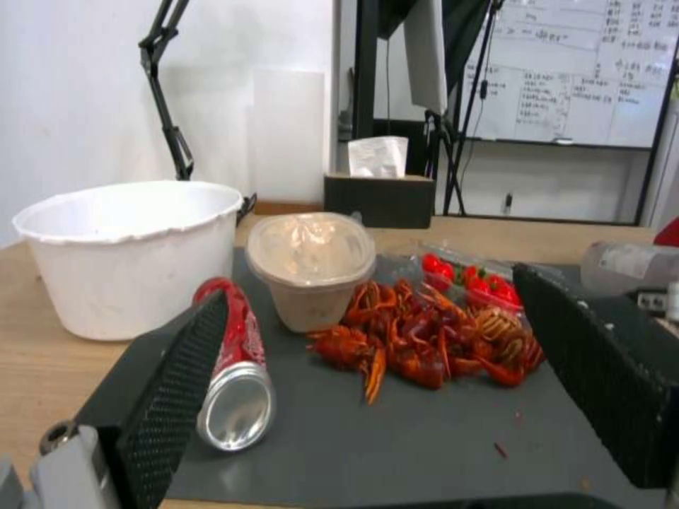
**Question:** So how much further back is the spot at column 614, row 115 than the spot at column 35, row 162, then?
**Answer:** 1.62 meters

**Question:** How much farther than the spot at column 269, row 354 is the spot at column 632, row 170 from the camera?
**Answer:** 2.39 meters

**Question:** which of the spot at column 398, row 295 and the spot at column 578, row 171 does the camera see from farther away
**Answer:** The spot at column 578, row 171

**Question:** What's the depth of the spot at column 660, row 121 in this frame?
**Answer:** 2.45 meters

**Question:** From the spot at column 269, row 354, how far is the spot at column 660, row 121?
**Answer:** 3.29 meters

